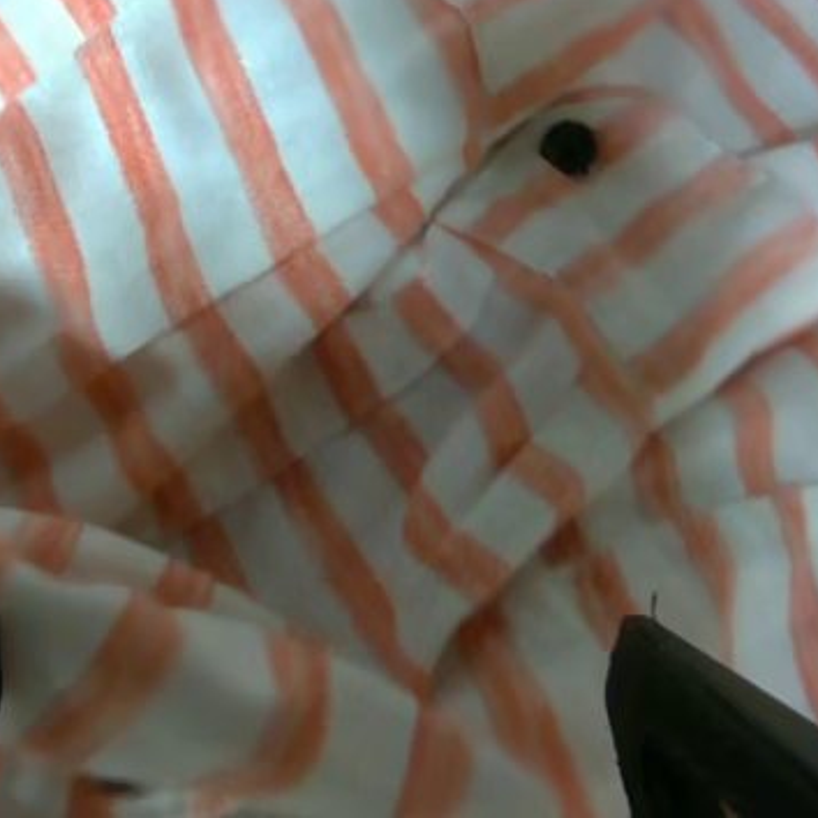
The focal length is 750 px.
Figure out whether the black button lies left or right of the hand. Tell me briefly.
From what I can see, right.

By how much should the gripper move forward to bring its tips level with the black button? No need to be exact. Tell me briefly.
About 11cm.

